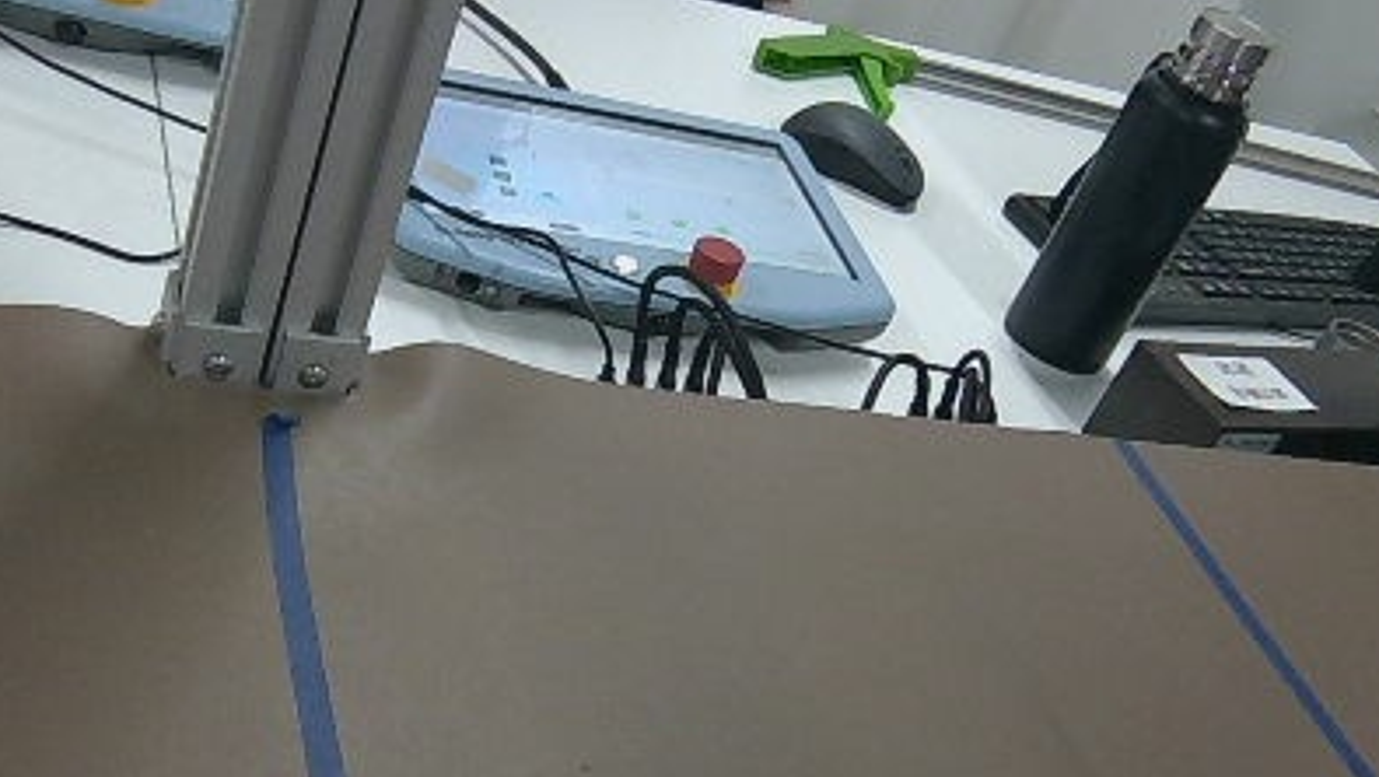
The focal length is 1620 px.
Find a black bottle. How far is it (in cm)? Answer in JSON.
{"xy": [1125, 208], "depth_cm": 96.9}
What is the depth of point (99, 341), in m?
0.55
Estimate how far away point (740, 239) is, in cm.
94.8
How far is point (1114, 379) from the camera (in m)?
0.95
